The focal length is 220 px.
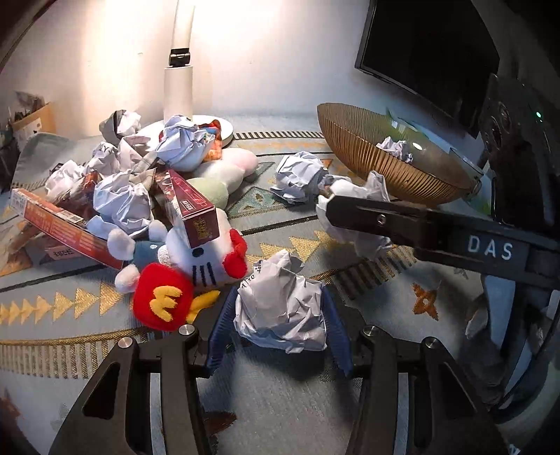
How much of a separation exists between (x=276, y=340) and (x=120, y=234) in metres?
0.109

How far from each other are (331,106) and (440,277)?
12.31 inches

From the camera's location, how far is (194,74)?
0.299 m

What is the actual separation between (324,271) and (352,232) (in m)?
0.047

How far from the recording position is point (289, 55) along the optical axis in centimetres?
33.5

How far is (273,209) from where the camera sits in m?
0.211

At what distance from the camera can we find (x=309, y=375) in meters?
0.111

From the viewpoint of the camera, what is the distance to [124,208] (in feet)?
0.383

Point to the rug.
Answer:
[70,350]

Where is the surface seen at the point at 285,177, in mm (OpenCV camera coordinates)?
(7, -54, 201)

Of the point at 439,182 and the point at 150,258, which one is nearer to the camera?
the point at 150,258

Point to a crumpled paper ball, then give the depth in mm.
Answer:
(280,312), 98 mm

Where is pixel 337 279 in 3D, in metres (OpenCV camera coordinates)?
(0.048, 0.036, 0.165)

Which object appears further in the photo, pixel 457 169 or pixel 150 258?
pixel 457 169

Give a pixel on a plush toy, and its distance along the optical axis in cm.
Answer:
[196,259], 11.7 cm

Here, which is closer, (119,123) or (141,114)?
(119,123)

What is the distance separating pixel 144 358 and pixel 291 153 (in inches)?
12.07

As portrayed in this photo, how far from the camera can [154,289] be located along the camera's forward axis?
10.2cm

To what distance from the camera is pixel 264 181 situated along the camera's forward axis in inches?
9.51

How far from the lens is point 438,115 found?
2.032 ft
